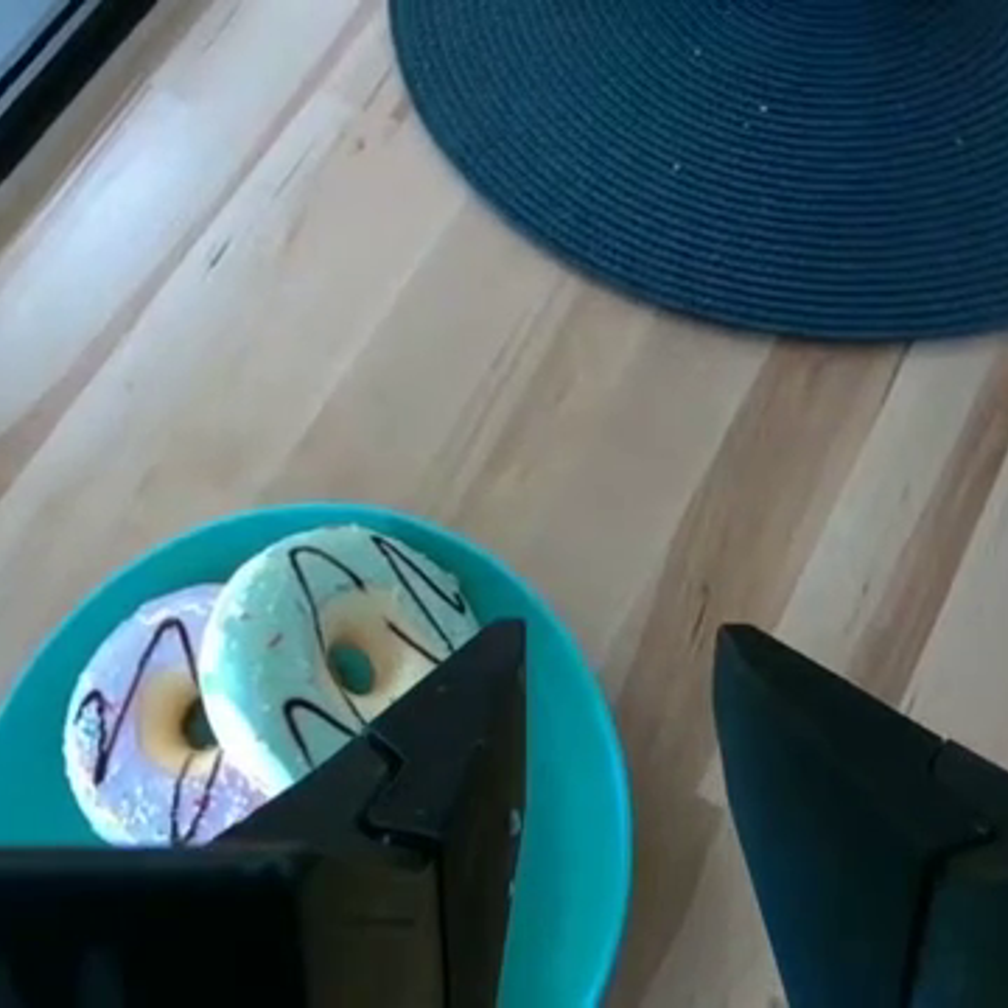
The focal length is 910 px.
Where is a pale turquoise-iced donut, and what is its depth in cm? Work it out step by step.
Location: (340, 620)
Edge pixels: (211, 724), (415, 553)
Size in the image = sqrt((415 - 211)^2 + (724 - 553)^2) = 266 px
True size: about 7.4 cm
Depth = focal length * true size / size in the image = 910 * 7.4 / 266 = 25.3 cm
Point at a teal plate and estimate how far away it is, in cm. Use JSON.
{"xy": [23, 813], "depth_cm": 27.1}
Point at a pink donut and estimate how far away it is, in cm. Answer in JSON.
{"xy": [161, 788], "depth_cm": 25.8}
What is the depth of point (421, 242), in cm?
35.2
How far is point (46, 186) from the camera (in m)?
0.374
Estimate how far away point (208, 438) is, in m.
0.331
